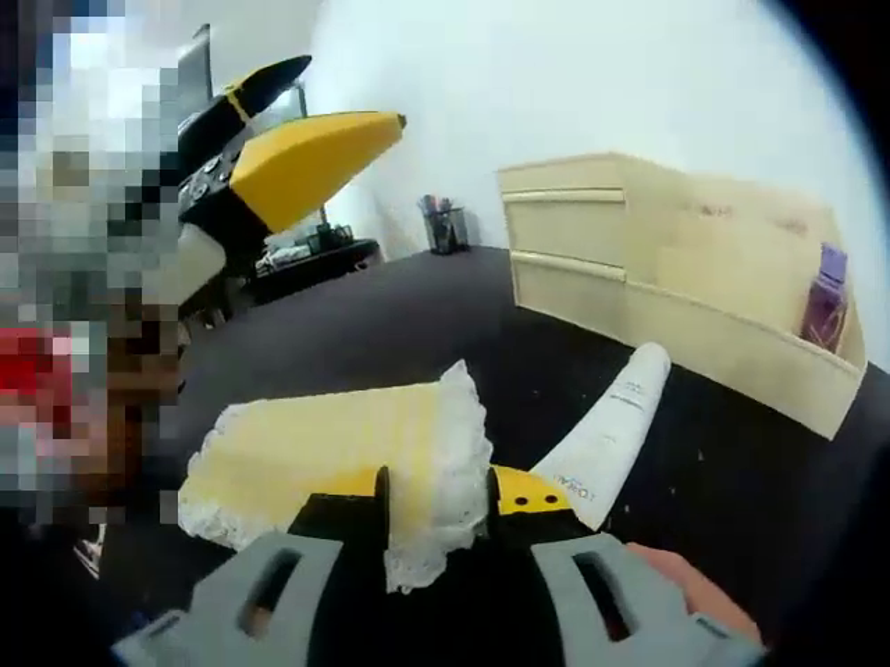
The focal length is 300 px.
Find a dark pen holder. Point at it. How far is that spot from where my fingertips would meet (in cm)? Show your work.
Where the fingertips would meet: at (466, 452), depth ≈ 12.8 cm
Dark pen holder: at (447, 225), depth ≈ 62.7 cm
Ahead = object depth − fingertip depth = 62.7 − 12.8 = 49.9 cm
Right of the fingertips ≈ 0.0 cm
Down from the fingertips ≈ -29.3 cm
Straight-line distance = √(ahead² + right² + down²) = √(49.9² + 0.0² + (-29.3)²) = 57.9 cm
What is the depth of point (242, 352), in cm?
33.9
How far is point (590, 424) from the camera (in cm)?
12.9
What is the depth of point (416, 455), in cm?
12.9
